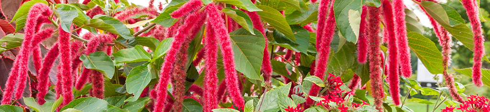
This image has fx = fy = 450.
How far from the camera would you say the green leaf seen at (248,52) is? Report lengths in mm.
1382 mm

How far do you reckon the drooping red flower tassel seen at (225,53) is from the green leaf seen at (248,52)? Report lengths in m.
0.236 m

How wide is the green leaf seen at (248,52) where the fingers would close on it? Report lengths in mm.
95 mm

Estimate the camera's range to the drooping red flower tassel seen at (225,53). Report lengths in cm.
115.4 cm

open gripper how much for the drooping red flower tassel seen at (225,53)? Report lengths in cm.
2.5 cm

